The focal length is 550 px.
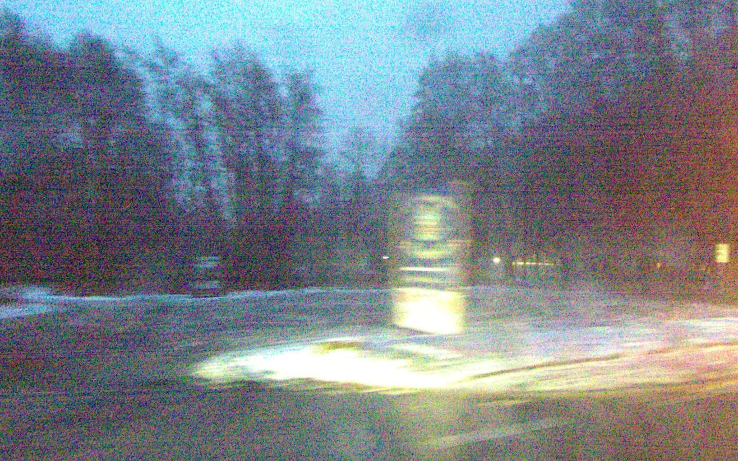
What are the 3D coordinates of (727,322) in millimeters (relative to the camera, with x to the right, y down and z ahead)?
(7881, 1949, 11585)

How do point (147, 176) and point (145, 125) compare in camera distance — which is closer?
point (147, 176)

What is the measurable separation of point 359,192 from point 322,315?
1496 inches

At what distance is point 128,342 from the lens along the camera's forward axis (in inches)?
406

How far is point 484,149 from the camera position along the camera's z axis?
54.4 metres

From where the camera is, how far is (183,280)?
99.0 feet

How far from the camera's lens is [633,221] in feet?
123

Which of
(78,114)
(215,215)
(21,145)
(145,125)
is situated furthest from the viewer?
(215,215)

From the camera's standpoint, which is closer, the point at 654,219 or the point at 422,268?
the point at 422,268

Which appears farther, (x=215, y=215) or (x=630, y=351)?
(x=215, y=215)

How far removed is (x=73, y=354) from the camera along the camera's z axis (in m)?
9.45

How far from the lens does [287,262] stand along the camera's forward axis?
172 ft

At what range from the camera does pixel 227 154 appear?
41.5 meters

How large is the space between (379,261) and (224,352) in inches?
1075

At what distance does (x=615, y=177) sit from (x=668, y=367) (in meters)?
27.5

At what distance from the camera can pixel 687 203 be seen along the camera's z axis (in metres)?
35.9

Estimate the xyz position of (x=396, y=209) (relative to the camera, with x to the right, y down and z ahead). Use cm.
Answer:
(47, -34, 927)

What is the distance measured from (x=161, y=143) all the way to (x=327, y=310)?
31.1 meters

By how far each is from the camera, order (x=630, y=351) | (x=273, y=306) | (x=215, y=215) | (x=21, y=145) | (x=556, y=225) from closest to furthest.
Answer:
(x=630, y=351) < (x=273, y=306) < (x=21, y=145) < (x=215, y=215) < (x=556, y=225)

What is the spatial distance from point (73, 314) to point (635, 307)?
55.0 ft

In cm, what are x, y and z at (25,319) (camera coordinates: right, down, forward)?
(-897, 227, 1500)

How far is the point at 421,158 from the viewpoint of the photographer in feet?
177

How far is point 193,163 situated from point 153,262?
769cm
